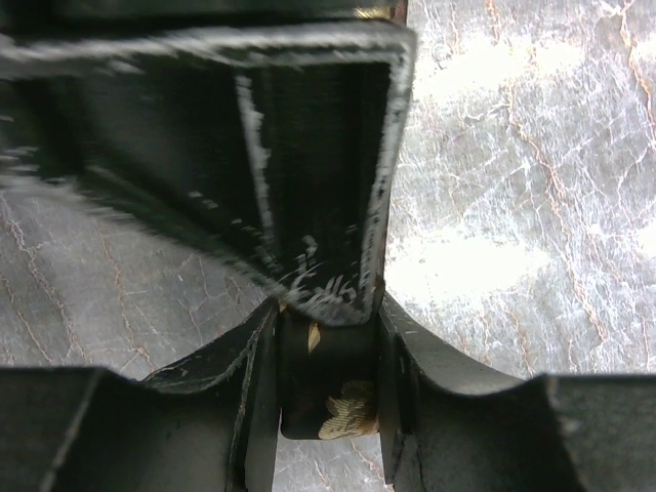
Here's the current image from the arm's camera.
**Question:** Is it the spot at pixel column 550, row 67 or the spot at pixel column 278, row 393 that's closer to the camera?
**Answer:** The spot at pixel column 278, row 393.

**Question:** Depth reading at the spot at pixel column 206, row 293? Round it.
**Answer:** Around 17 cm.

**Question:** What is the distance between the camera and the spot at pixel column 520, row 137? Round it.
**Answer:** Around 16 cm.

**Question:** i need the depth for the spot at pixel column 416, row 258
Round it.
**Answer:** Around 17 cm.

**Question:** Say how far the spot at pixel column 567, row 364 is from the spot at pixel column 139, row 342. Round it.
**Answer:** Around 19 cm.

**Question:** Work out how far the spot at pixel column 567, row 364 is from the camera's viewpoint. Round it.
**Answer:** Around 18 cm.

**Question:** Not the pixel distance, the real one: how far is the spot at pixel column 206, row 293 from the spot at pixel column 520, row 137? Round it.
**Answer:** Around 14 cm.

